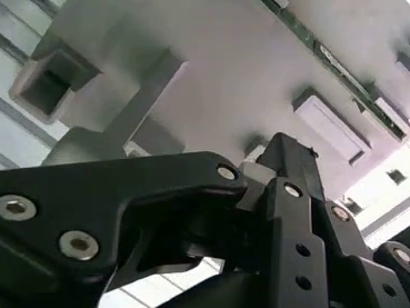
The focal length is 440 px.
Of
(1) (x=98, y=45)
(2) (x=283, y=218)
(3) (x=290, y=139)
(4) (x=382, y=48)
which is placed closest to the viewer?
(2) (x=283, y=218)

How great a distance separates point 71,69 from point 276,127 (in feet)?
0.44

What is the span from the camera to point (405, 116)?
0.27m

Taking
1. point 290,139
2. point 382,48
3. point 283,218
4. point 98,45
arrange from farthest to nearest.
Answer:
point 98,45
point 382,48
point 290,139
point 283,218

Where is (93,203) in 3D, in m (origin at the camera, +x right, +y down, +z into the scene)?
(-0.021, 0.010, 0.086)

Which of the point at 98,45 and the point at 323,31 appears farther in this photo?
the point at 98,45

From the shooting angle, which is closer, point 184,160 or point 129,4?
point 184,160

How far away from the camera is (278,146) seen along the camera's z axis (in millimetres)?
156

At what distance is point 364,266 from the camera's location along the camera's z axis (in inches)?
3.74

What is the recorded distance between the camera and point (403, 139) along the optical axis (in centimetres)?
26.4

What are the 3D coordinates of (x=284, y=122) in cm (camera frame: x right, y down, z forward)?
(5.3, -2.0, 29.0)

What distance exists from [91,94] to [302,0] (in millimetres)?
147

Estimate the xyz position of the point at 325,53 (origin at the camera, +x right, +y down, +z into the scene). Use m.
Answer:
(0.073, -0.060, 0.263)

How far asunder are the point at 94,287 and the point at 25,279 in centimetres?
1.0

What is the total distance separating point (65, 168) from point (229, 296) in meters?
0.04

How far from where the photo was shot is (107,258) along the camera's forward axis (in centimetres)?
7.5

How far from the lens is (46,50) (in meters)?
0.29

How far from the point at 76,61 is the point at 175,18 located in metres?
0.07

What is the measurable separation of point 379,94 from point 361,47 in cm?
3.2

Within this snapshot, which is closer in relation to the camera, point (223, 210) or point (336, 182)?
point (223, 210)

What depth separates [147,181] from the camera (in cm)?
10.0

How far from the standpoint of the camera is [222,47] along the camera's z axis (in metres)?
0.27

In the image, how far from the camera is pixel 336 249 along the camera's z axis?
107 mm
